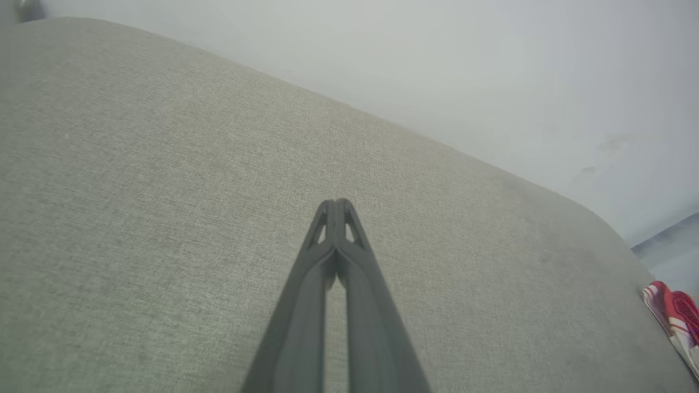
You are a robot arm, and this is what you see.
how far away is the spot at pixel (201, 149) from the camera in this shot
It's roughly 24.1 cm from the lens.
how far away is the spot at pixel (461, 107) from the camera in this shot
It's roughly 63.5 cm from the lens.
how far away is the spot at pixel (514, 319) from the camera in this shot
It's roughly 24.6 cm from the lens.
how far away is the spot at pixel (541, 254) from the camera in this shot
It's roughly 33.3 cm from the lens.
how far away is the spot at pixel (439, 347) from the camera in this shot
It's roughly 20.3 cm from the lens.
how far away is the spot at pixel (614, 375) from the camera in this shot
It's roughly 25.2 cm from the lens.
